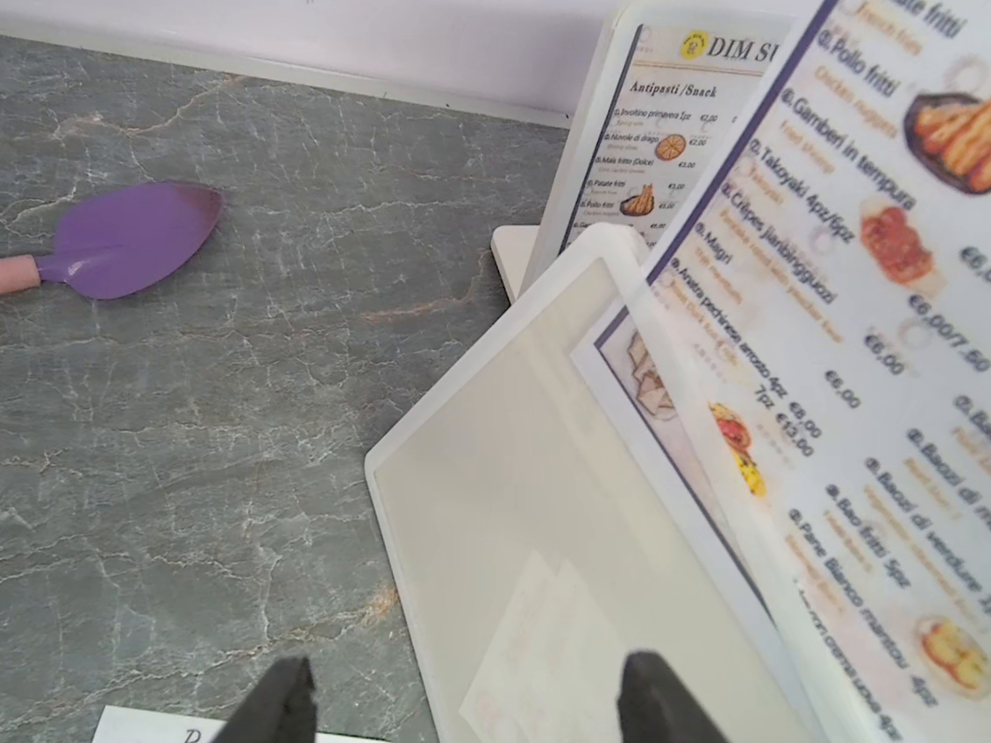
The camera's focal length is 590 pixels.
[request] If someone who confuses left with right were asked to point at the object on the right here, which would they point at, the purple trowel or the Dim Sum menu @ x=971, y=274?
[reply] The purple trowel
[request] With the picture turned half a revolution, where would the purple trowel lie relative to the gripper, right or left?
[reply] Right
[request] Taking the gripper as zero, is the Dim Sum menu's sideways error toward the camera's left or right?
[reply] Right
